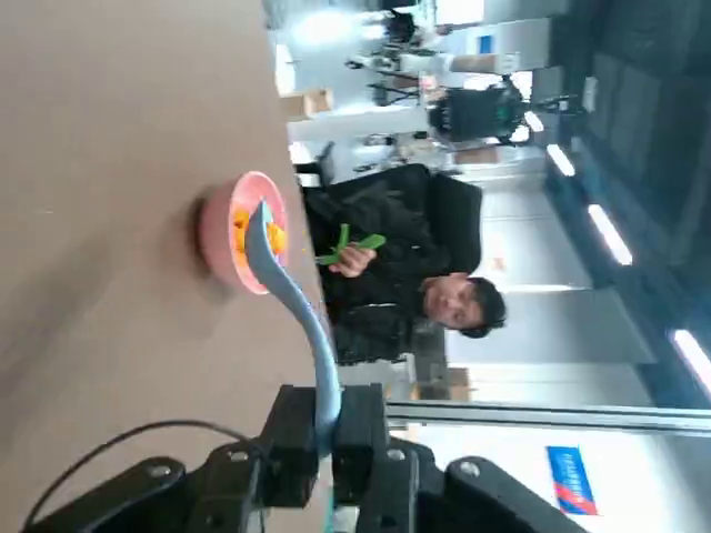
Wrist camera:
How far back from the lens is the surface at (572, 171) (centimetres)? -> It's about 665.5 cm away.
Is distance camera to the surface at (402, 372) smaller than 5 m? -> Yes
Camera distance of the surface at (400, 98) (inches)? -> Approximately 235.3 in.
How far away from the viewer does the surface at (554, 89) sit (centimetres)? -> The camera is 758.3 cm from the surface at (554, 89).
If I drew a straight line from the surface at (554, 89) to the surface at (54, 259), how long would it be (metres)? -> Approximately 8.789 m.
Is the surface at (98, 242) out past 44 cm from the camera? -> No
